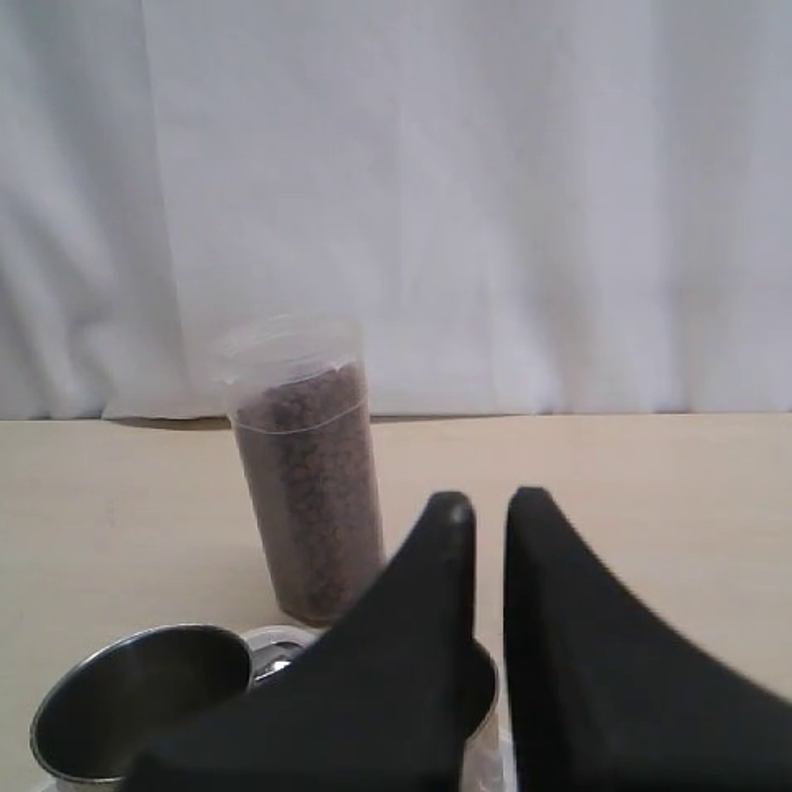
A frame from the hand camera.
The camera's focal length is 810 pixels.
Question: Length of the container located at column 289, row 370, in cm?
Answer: 18.6

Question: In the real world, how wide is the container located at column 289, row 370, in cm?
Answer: 7.3

